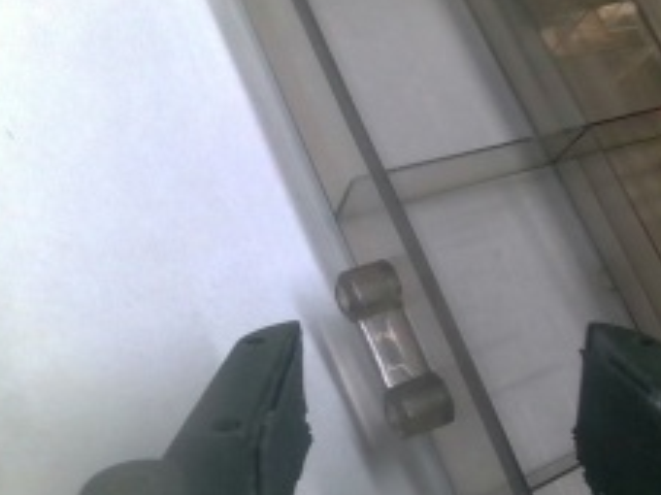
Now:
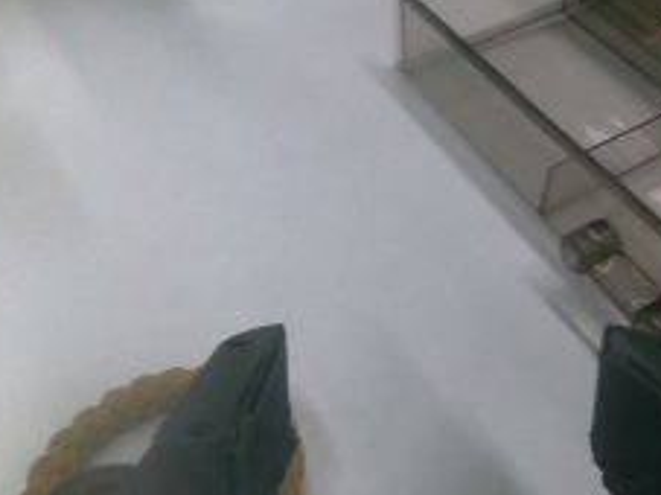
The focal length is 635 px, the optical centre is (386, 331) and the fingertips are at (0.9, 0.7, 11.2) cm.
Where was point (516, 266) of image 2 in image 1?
[290, 277]
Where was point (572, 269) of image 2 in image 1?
[342, 310]
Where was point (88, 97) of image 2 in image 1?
out of view
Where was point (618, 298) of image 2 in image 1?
[380, 362]
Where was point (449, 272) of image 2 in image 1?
[208, 267]
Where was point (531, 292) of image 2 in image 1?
[297, 315]
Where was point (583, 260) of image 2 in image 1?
[354, 308]
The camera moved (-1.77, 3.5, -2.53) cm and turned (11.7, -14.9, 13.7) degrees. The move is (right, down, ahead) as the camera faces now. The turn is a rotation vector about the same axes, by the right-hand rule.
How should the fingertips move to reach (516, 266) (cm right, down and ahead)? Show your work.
Match in image 1: (290, 277)
Lens distortion: small
Corrected for the turn = (290, 277) rotated by (-11.7, 14.9, -13.7) degrees = (461, 411)
Shift in y = 411 − 266 = 145 px
Pixels from centre = 411 − 331 = 80 px
Depth = (focal length × move down − pixels from centre × move ahead) ÷ shift = (635 × 3.5 − 80 × (-2.53)) ÷ 145 = (2222.5 − (-202.4)) ÷ 145 = 2424.9 ÷ 145 = 16.7 cm
Right of the camera = (x − centre x) × depth ÷ focal length = (516 − 386) × 16.7 ÷ 635 = 3.4 cm
Down from the camera = (y − centre y) × depth ÷ focal length = (266 − 331) × 16.7 ÷ 635 = -1.7 cm
Offset = (right, down, depth) − fingertips = (3.4, -1.7, 16.7) − (0.9, 0.7, 11.2) = (2.5, -2.4, 5.5) cm
Would closing now pinch that exact spot? no
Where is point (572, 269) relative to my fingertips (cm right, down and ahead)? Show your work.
Match in image 1: (342, 310)
Lens distortion: small
Corrected for the turn = (342, 310) rotated by (-11.7, 14.9, -13.7) degrees = (520, 432)
Shift in y = 432 − 269 = 163 px
Pixels from centre = 432 − 331 = 101 px
Depth = (focal length × move down − pixels from centre × move ahead) ÷ shift = (635 × 3.5 − 101 × (-2.53)) ÷ 163 = (2222.5 − (-255.53)) ÷ 163 = 2478.03 ÷ 163 = 15.2 cm
Right of the camera = (x − centre x) × depth ÷ focal length = (572 − 386) × 15.2 ÷ 635 = 4.5 cm
Down from the camera = (y − centre y) × depth ÷ focal length = (269 − 331) × 15.2 ÷ 635 = -1.5 cm
Offset = (right, down, depth) − fingertips = (4.5, -1.5, 15.2) − (0.9, 0.7, 11.2) = (3.6, -2.2, 4.0) cm
Would closing now pinch that exact spot? no
